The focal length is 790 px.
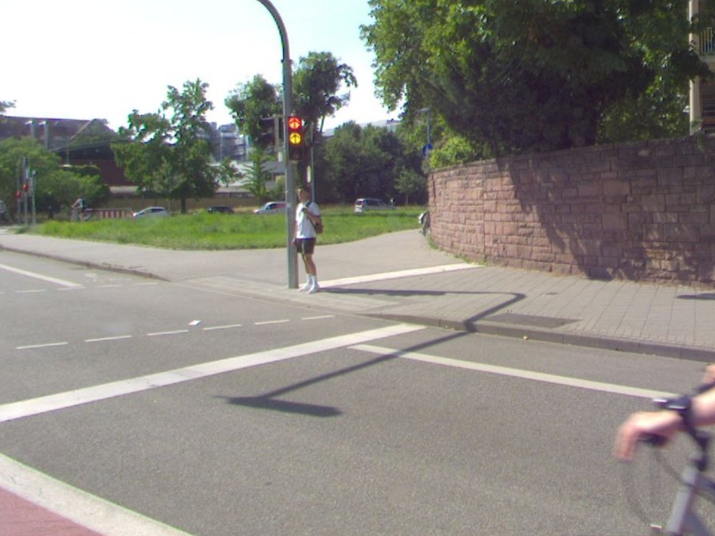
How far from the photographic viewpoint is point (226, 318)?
38.9ft

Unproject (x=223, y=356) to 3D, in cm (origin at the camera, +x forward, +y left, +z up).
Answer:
(878, 135, -88)

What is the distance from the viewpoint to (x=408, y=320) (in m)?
11.1

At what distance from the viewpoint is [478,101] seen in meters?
14.8

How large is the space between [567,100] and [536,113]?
112cm

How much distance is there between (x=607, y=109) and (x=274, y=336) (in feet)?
29.5

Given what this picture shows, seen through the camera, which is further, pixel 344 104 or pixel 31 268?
pixel 344 104

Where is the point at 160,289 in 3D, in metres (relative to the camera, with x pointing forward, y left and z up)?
(16.36, 3.69, -0.37)

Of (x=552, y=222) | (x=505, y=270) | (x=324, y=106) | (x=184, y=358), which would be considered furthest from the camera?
(x=324, y=106)

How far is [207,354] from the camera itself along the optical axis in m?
8.86

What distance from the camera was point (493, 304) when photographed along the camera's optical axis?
1140 cm

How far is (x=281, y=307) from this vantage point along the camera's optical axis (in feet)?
42.7

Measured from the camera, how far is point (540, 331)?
9.26 meters

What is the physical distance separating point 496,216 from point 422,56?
75.6 ft

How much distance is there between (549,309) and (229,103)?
47.8 m

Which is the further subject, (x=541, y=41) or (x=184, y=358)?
(x=541, y=41)

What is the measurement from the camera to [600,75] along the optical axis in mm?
13881

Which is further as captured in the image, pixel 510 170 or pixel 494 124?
pixel 510 170

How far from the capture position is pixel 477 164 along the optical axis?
18.5m

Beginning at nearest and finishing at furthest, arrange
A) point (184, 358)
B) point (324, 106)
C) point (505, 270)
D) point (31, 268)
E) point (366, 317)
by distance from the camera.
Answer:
point (184, 358)
point (366, 317)
point (505, 270)
point (31, 268)
point (324, 106)

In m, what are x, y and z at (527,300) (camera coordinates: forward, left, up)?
(11.60, -2.52, -0.49)

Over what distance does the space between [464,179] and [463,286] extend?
19.7 feet

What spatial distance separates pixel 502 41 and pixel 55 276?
11.7 metres
